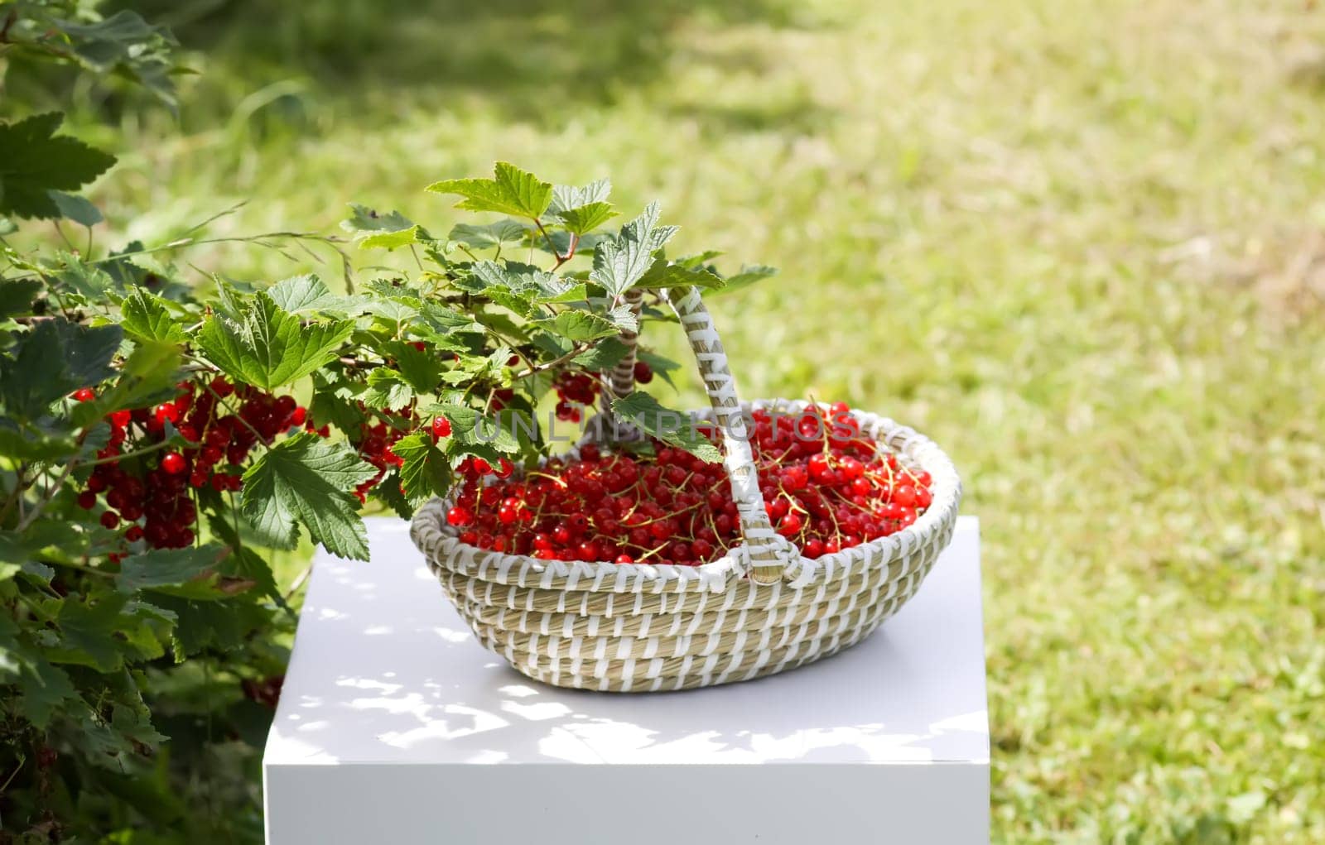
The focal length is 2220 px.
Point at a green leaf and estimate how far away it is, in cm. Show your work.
Location: (271, 343)
Edges: (198, 342), (344, 342)
Size in the image = 344 - 198 = 146 px
Actual size ≈ 7.1 cm
Depth = focal length * actual size / size in the image = 2220 * 7.1 / 146 = 108.0 cm
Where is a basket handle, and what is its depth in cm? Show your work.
Location: (725, 420)
Edges: (659, 290), (781, 576)
Size in the image = sqrt((781 - 659)^2 + (576 - 290)^2) = 311 px
Actual size ≈ 16.0 cm
Depth = focal length * actual size / size in the image = 2220 * 16.0 / 311 = 114.2 cm
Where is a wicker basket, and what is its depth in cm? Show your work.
Location: (709, 596)
Edges: (467, 620), (956, 516)
Size in the image = sqrt((956 - 467)^2 + (620 - 516)^2) = 500 px
Actual size ≈ 25.9 cm
Depth = focal length * actual size / size in the image = 2220 * 25.9 / 500 = 115.0 cm
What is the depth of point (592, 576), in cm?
112.3
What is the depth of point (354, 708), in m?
1.192
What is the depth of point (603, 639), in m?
1.145
